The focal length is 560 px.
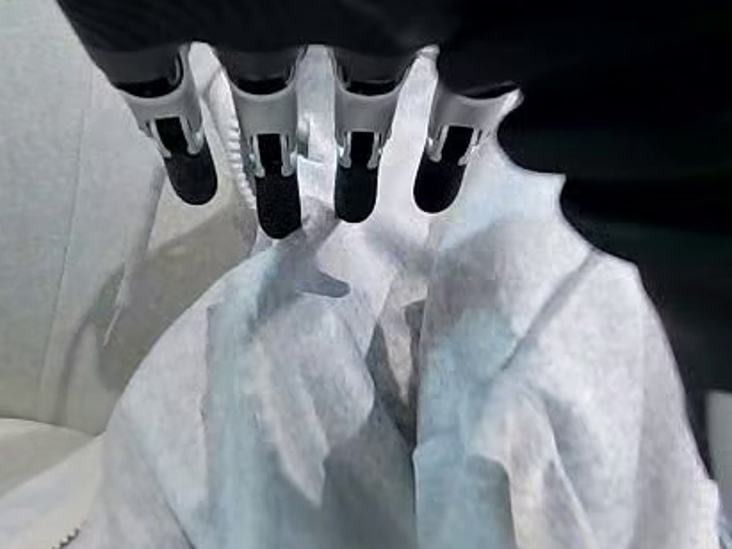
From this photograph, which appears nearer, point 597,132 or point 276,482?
point 597,132

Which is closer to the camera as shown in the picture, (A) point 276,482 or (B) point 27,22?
(A) point 276,482

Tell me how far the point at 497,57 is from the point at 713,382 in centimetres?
4.5

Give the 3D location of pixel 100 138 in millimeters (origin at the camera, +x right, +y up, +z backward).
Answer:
(-142, 73, -286)

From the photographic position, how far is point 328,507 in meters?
0.126

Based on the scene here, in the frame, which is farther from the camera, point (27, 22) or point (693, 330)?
point (27, 22)

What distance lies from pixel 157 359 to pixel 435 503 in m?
0.080

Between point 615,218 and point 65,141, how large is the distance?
0.287m

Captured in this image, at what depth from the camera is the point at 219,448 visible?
0.131 m

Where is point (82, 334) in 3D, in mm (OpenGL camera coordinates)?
(-166, -35, -312)

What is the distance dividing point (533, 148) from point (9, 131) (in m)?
0.278

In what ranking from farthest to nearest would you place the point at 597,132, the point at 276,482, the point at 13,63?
the point at 13,63
the point at 276,482
the point at 597,132

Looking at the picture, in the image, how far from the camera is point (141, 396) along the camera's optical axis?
14.1 centimetres

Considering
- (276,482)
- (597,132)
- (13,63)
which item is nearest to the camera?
(597,132)

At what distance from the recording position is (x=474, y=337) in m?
0.152

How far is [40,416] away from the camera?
32.0 centimetres

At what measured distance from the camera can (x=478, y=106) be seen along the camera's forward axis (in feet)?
0.424

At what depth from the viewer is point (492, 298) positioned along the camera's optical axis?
0.520 ft

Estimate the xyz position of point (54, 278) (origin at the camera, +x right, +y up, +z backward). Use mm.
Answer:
(-171, -2, -290)

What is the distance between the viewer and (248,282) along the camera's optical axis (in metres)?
0.152

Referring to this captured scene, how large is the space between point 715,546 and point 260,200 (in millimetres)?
145

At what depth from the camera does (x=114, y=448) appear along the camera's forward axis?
0.142 m

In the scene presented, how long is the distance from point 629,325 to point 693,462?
0.038 meters
